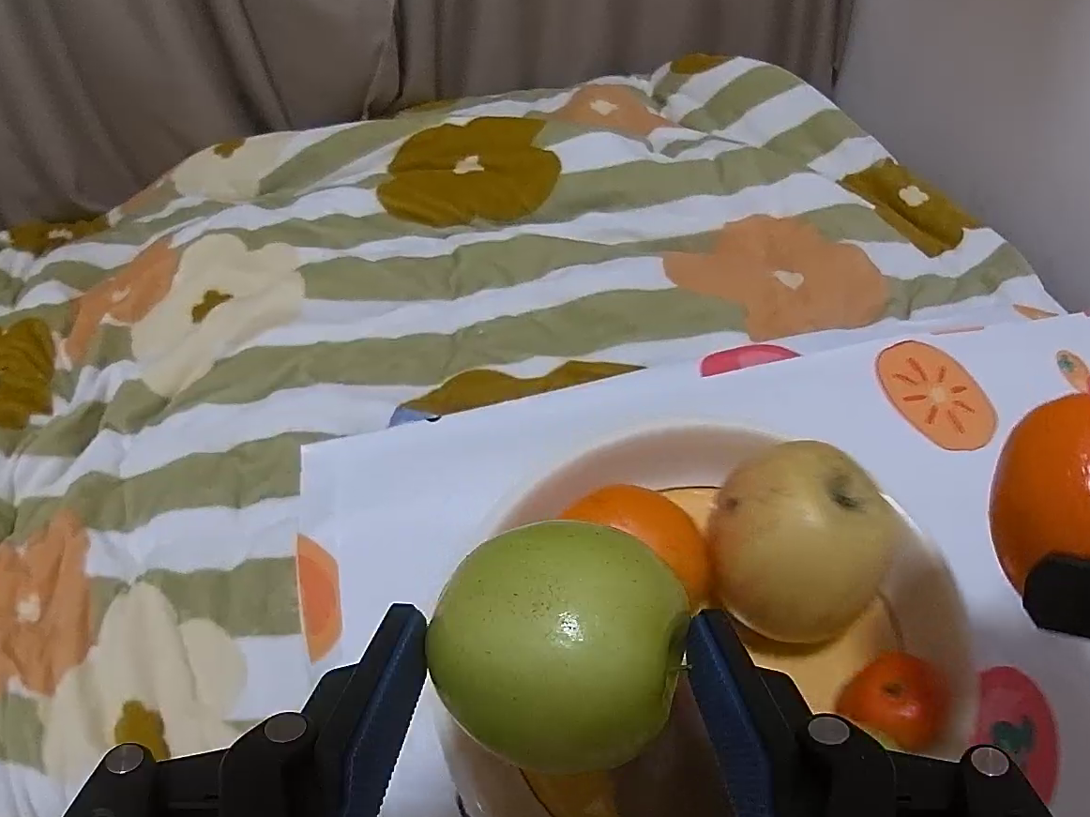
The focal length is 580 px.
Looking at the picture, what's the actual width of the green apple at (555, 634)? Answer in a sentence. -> I'd put it at 49 mm.
